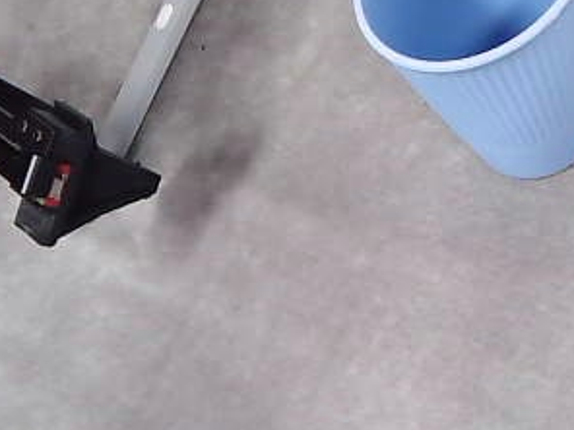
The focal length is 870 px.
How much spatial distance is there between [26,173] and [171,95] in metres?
0.13

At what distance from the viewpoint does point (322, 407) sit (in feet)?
1.23

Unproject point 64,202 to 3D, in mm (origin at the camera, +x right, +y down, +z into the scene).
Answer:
(-98, -5, 394)

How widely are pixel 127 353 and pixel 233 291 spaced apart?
0.07 metres

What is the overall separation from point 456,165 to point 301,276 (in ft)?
0.29

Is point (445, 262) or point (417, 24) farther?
point (445, 262)

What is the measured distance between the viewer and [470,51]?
0.38 meters

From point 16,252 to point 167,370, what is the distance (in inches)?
5.35

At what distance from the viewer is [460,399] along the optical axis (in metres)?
0.35

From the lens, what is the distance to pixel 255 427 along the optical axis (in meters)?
0.39

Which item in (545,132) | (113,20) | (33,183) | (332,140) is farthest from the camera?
(113,20)

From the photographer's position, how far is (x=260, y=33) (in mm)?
485

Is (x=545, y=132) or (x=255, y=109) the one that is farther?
(x=255, y=109)

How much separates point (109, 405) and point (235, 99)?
172 millimetres

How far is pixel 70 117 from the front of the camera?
39.9cm

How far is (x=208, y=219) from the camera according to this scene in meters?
0.45

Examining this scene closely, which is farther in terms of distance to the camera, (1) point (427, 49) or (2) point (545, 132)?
(1) point (427, 49)

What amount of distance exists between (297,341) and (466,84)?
0.15m

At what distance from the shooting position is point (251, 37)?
0.49 metres

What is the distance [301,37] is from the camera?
0.47m

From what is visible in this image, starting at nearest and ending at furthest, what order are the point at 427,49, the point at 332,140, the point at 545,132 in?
the point at 545,132
the point at 427,49
the point at 332,140

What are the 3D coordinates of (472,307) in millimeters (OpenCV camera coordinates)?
(78, 39, 362)

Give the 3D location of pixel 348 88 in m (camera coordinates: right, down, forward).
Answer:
(0.031, -0.063, 0.442)
